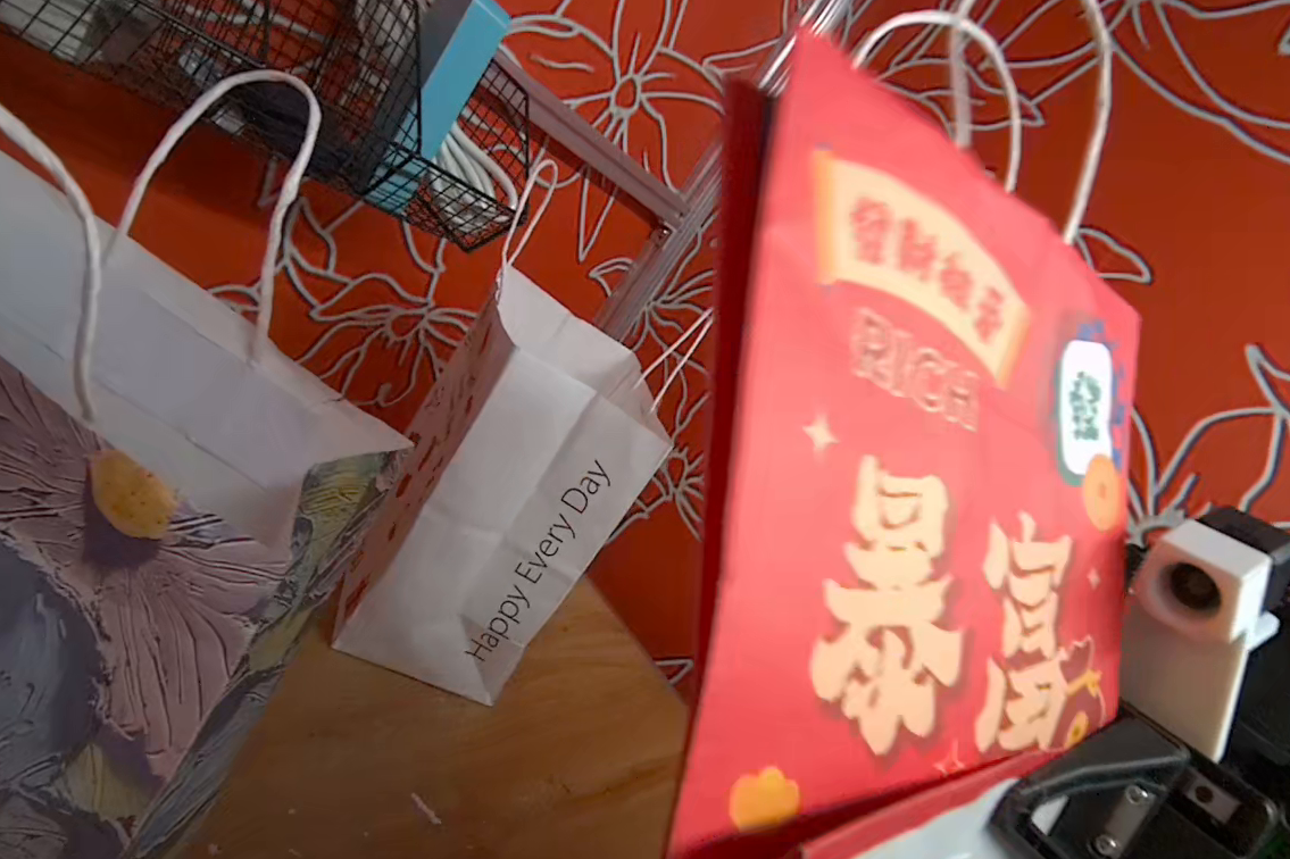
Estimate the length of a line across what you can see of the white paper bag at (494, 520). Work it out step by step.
True span: about 33.7 cm
Endpoints: (409, 674), (600, 331)
Apparent span = sqrt((600 - 409)^2 + (674 - 331)^2) = 393 px
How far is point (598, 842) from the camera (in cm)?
61.9
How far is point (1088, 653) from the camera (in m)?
0.22
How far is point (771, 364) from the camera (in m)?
0.14
